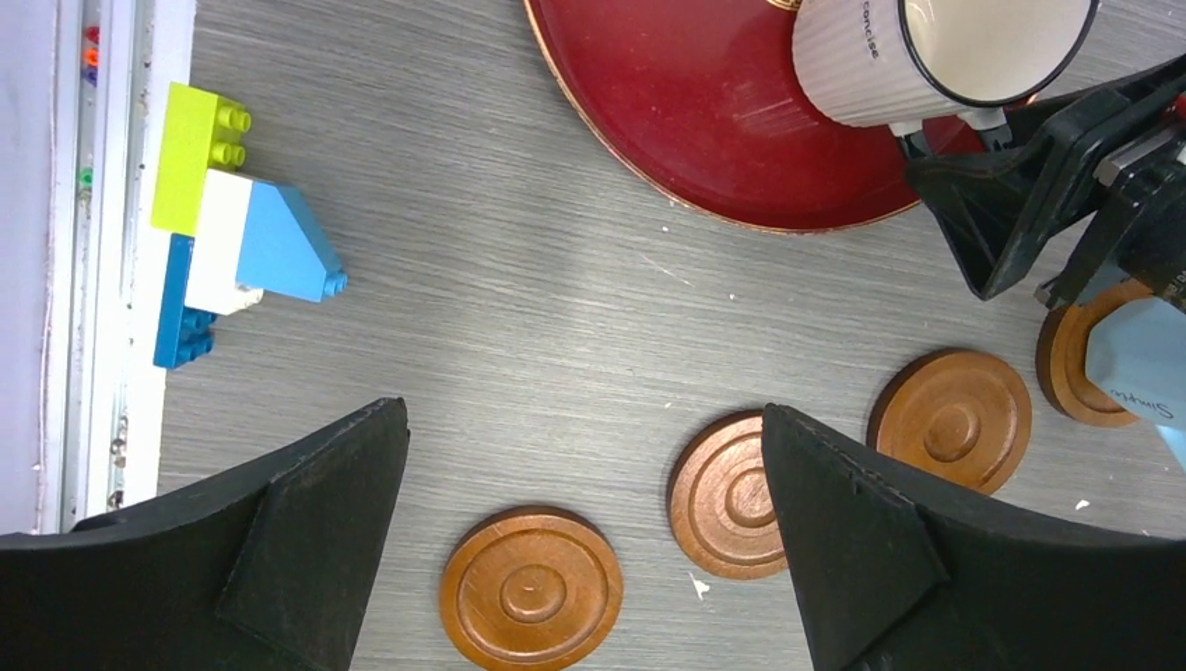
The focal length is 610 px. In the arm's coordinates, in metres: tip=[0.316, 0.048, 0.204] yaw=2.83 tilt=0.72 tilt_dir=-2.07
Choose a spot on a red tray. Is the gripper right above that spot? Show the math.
Red tray: pixel (673, 73)
Going straight down, the gripper lands at: (533, 314)
Error right in the image ≈ 0.074 m
Error up in the image ≈ 0.127 m
Image right, in the arm's axes = (cos(yaw), sin(yaw)) = (cos(2.83), sin(2.83)) = (-0.952, 0.307)
Image up, in the arm's axes = (-sin(yaw), cos(yaw)) = (-0.307, -0.952)
Move = error right × image right + error up × image up = 0.074 × (-0.952, 0.307) + 0.127 × (-0.307, -0.952) = (-0.109, -0.098) m
Target = tip + move = (0.316, 0.048) + (-0.109, -0.098) = (0.207, -0.050) m
Length of the move = √((-0.109)² + (-0.098)²) = 0.147 m
Lined up (within 0.02 m)? 0.147 ≥ 0.02, so no
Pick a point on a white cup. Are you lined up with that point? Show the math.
White cup: pixel (904, 62)
Going straight down, the gripper lands at: (533, 314)
Error right in the image ≈ 0.142 m
Error up in the image ≈ 0.111 m
Image right, in the arm's axes = (cos(yaw), sin(yaw)) = (cos(2.83), sin(2.83)) = (-0.952, 0.307)
Image up, in the arm's axes = (-sin(yaw), cos(yaw)) = (-0.307, -0.952)
Move = error right × image right + error up × image up = 0.142 × (-0.952, 0.307) + 0.111 × (-0.307, -0.952) = (-0.169, -0.062) m
Target = tip + move = (0.316, 0.048) + (-0.169, -0.062) = (0.147, -0.014) m
Length of the move = √((-0.169)² + (-0.062)²) = 0.180 m
Lined up (within 0.02 m)? 0.180 ≥ 0.02, so no
